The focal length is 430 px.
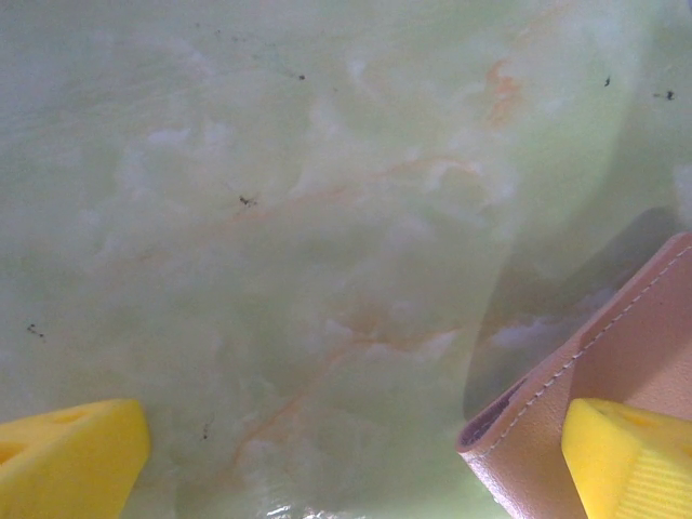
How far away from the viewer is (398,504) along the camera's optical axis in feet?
0.328

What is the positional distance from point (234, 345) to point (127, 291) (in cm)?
2.6

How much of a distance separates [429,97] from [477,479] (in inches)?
3.61

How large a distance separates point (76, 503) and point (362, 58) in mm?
104

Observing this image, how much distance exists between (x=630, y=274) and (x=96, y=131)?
130 millimetres

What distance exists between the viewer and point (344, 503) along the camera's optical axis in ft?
0.324

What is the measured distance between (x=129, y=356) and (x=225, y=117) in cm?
5.7

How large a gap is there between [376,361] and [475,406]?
0.027 meters

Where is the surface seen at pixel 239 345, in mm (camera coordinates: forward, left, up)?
(95, 24, -19)

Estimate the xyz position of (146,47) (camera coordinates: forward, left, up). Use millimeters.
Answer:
(92, 43, 46)

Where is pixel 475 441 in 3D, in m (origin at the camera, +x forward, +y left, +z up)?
(0.092, -0.028, -0.040)

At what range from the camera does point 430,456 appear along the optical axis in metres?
0.101

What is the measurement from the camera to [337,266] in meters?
0.097

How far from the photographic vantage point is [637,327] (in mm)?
95

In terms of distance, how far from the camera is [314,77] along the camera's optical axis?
96mm

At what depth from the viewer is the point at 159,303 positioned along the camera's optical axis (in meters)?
0.093

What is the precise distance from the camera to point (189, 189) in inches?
3.68

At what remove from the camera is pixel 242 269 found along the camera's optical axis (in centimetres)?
9.5
